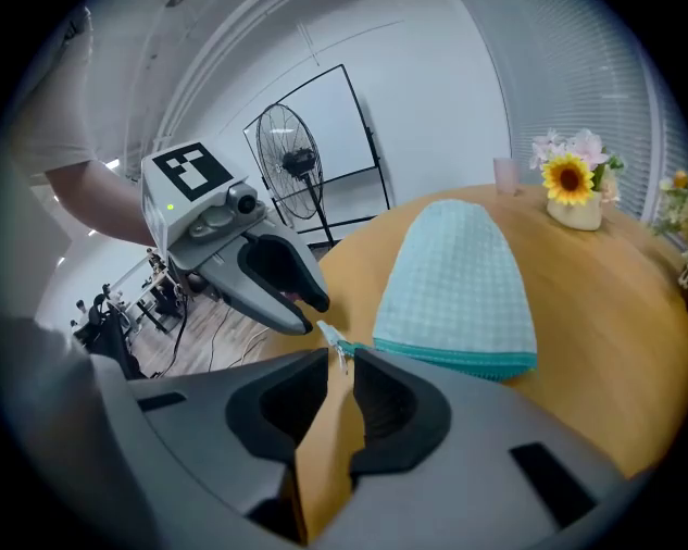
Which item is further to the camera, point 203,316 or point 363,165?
point 203,316

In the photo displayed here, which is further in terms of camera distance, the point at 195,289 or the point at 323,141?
the point at 323,141

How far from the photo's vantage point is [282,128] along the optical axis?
111.8 cm

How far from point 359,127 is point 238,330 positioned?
215.2 cm

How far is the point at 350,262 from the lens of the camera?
0.305 meters

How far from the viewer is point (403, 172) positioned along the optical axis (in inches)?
55.46

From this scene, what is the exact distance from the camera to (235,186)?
0.392ft

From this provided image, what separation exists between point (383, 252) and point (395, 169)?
5.158ft

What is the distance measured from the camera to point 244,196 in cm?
12.2

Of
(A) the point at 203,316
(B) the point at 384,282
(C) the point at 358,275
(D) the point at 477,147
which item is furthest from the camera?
(A) the point at 203,316

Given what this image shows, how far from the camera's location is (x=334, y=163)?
4.395 ft

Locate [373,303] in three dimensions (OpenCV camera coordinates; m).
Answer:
(0.037, 0.037, 0.206)

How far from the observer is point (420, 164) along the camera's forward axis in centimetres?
130.1

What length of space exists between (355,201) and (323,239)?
76.4cm

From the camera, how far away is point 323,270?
1.037 feet

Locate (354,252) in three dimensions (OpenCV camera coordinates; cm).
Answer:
(2.2, -4.5, 32.9)

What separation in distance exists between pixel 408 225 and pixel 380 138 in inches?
60.02

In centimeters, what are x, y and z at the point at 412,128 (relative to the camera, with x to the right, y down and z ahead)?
(61.9, -130.9, 112.0)

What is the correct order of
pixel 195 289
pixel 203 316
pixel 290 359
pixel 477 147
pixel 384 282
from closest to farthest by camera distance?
pixel 290 359 → pixel 195 289 → pixel 384 282 → pixel 477 147 → pixel 203 316

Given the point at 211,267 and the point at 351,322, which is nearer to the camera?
the point at 211,267

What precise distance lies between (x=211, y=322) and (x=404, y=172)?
2797 mm

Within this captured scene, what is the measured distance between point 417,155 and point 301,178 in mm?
1097

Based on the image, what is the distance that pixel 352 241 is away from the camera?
375mm
